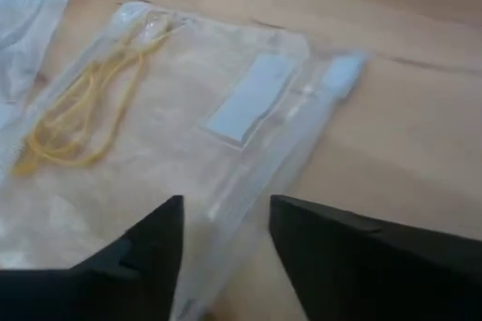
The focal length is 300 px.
Prompt: What's the range from the camera to the white label seen at column 243, row 110?
Response: 12.8 cm.

Prompt: How much does the white label seen at column 243, row 110 measure along its longest side?
Response: 4.4 cm.

